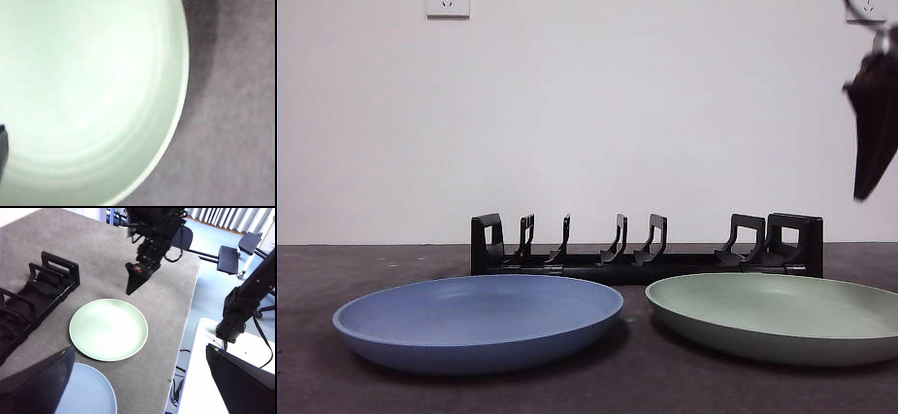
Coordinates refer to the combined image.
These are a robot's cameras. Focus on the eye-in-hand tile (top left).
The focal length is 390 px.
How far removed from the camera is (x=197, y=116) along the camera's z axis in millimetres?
220

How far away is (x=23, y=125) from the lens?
0.261m

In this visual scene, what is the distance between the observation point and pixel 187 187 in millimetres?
232

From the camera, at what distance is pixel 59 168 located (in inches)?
10.21

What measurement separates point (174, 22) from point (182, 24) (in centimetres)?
1.4

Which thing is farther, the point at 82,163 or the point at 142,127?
the point at 82,163

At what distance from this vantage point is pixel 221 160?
221mm

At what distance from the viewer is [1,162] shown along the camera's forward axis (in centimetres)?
12.5

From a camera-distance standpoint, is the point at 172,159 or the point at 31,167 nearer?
the point at 172,159

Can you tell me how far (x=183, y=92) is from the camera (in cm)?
20.4

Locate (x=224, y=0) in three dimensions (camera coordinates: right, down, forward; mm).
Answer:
(46, -54, 199)

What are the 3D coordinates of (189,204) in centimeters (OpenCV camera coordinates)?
(3.1, 5.9, 23.4)

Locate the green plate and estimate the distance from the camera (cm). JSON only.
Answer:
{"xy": [34, 37], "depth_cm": 24.2}

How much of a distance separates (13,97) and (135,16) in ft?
0.330

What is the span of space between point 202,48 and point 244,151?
6.1 cm

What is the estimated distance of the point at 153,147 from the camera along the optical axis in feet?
0.745

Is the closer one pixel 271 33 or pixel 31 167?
pixel 271 33
